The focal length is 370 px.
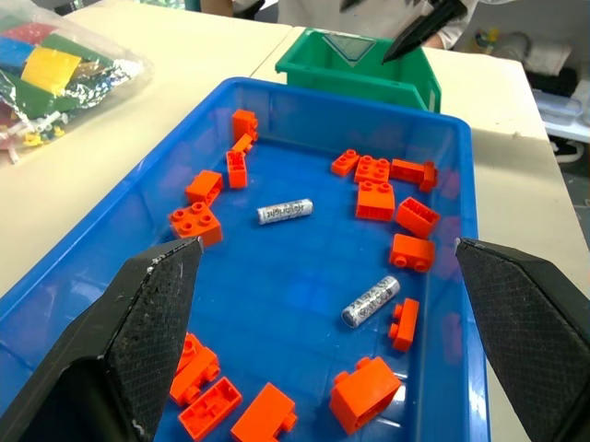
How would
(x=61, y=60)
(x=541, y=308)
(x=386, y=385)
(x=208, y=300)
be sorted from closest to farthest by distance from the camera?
1. (x=541, y=308)
2. (x=386, y=385)
3. (x=208, y=300)
4. (x=61, y=60)

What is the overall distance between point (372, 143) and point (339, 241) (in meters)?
0.122

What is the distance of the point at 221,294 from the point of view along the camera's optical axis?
25.1cm

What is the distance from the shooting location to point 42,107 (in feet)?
1.261

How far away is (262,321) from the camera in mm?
238

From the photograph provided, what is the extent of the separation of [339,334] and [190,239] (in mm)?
164

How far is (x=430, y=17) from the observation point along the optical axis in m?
0.334

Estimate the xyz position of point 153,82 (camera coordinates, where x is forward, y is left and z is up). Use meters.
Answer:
(0.502, 0.193, 0.193)

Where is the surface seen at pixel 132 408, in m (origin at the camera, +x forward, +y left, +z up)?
(0.062, 0.028, -0.032)

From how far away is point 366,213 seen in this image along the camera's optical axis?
0.306 meters

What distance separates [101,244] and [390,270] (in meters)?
0.197

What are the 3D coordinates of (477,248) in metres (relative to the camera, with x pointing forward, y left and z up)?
(0.092, -0.046, -0.007)

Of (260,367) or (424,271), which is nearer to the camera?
(260,367)

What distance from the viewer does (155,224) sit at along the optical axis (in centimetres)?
27.6

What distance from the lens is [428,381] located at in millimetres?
200

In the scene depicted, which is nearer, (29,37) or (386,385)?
(386,385)

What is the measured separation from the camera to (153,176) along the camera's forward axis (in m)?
0.263

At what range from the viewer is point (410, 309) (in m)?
0.235

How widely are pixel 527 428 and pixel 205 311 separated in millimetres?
202

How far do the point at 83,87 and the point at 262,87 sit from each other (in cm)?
21.7

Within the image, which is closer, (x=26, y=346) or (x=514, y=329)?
(x=514, y=329)

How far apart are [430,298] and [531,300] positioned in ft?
0.601

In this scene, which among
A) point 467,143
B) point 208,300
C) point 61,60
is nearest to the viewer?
point 208,300
